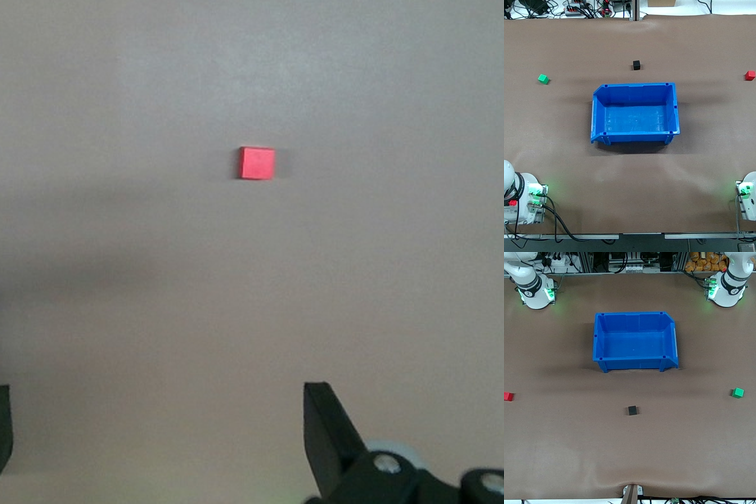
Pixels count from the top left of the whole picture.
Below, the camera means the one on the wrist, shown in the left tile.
the red cube at (256, 165) lateral offset from jaws (cm; use signs: + is right): 9.2
forward reach from the fingertips to the red cube at (256, 165) (cm): 42.8
